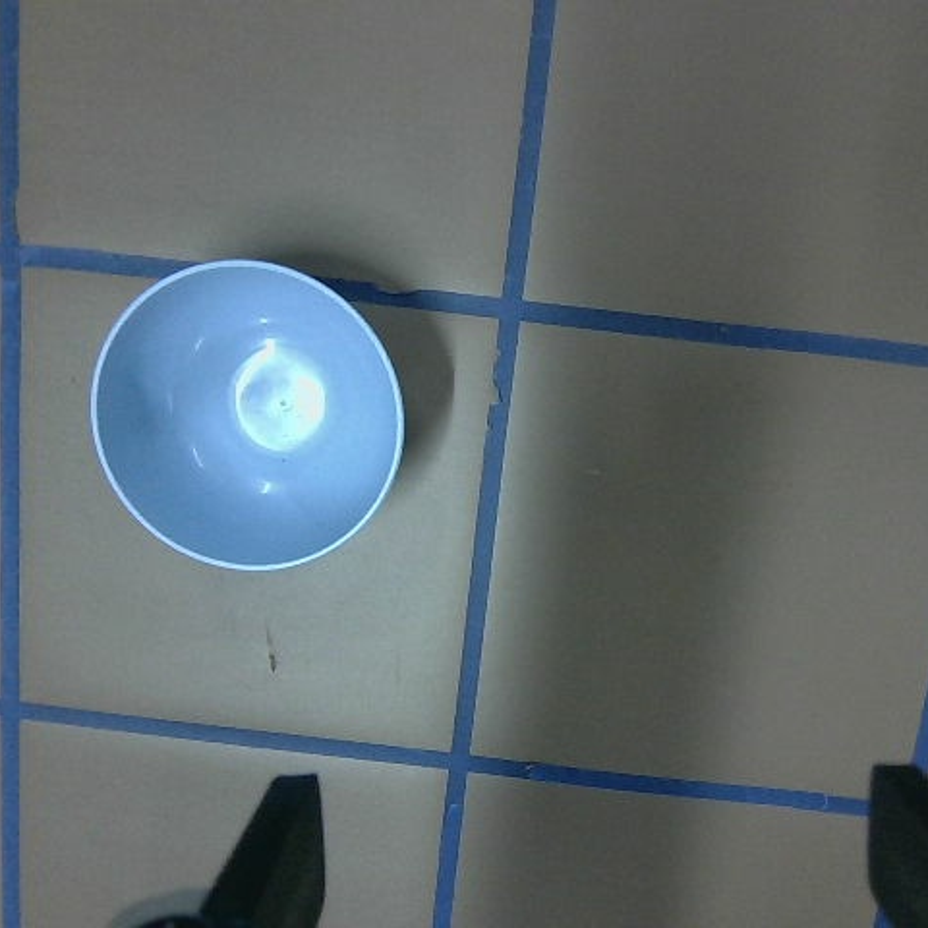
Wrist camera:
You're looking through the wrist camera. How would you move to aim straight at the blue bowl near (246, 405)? Just 5.7 inches left and 2.2 inches up.
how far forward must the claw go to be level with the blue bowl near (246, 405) Roughly 10.9 inches ahead of the tips.
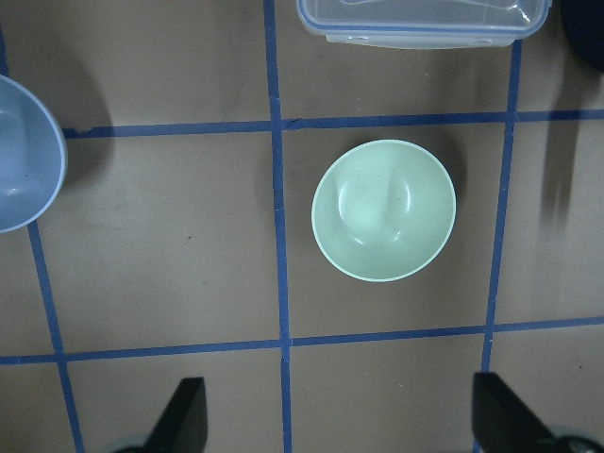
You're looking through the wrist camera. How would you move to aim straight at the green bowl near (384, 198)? Just 2.8 inches right and 2.1 inches up.
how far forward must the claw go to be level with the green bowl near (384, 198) Roughly 11.8 inches ahead of the tips.
